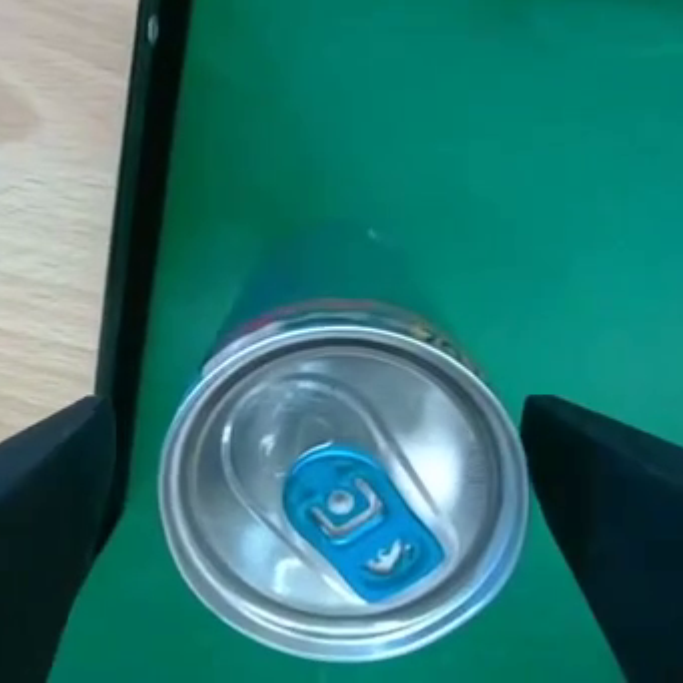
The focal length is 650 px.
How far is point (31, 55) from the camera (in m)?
0.164
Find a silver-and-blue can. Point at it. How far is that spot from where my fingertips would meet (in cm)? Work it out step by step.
Where the fingertips would meet: at (335, 433), depth: about 10.9 cm
Silver-and-blue can: at (345, 483), depth: about 8.7 cm
Ahead = object depth - fingertip depth = 8.7 - 10.9 = -2.2 cm
Right of the fingertips: about -0.1 cm
Down from the fingertips: about 0.3 cm
Distance = sqrt(ahead^2 + right^2 + down^2) = sqrt((-2.2)^2 + (-0.1)^2 + 0.3^2) = 2.2 cm
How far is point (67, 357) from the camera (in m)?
0.184
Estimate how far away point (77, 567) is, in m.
0.086
